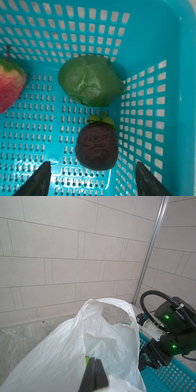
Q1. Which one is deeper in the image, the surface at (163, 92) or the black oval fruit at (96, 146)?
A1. the black oval fruit at (96, 146)

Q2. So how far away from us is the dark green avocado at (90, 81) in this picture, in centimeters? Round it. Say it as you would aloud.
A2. thirteen centimetres

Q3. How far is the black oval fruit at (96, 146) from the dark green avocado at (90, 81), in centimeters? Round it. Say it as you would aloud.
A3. seven centimetres

